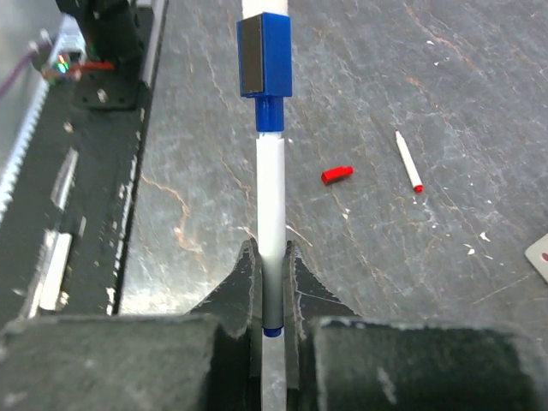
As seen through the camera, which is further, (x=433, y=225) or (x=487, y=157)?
(x=487, y=157)

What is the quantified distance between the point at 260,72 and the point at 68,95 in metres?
0.410

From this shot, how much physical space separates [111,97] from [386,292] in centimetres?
36.5

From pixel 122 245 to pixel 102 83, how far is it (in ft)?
0.692

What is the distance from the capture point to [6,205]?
1.163 ft

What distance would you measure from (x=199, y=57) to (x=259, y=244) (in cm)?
42.6

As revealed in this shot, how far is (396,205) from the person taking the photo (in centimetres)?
38.5

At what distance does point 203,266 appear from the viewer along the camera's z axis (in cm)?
33.8

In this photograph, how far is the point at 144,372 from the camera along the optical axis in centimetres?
3.2

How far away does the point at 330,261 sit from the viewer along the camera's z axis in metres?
0.348

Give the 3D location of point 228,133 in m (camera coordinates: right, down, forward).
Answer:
(-0.052, -0.082, 0.422)

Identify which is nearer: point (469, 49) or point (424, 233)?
point (424, 233)

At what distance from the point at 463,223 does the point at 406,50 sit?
27.7 centimetres

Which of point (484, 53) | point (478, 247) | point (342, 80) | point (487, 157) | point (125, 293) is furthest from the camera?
point (484, 53)

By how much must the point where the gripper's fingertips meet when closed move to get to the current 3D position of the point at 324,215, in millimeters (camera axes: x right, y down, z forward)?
(50, -7, 224)

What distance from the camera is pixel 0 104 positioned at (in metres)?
0.420

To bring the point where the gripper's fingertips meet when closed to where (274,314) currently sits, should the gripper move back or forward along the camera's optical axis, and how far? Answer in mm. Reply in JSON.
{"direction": "back", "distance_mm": 70}

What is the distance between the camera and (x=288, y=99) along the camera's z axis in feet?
1.492

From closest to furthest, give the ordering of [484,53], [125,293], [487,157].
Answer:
[125,293], [487,157], [484,53]

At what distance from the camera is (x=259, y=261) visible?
12.1 cm

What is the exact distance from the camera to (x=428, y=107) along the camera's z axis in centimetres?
46.3

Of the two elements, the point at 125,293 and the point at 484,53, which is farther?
the point at 484,53

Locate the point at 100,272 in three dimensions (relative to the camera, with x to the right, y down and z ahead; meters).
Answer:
(-0.154, 0.060, 0.330)

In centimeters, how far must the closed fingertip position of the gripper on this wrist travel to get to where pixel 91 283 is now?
24.2

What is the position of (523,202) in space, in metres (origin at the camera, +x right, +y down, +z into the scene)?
(0.272, -0.003, 0.396)

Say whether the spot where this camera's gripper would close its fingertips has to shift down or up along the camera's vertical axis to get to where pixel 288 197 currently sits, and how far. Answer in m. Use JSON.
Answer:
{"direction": "up", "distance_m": 0.026}

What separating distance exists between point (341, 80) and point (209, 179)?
0.224m
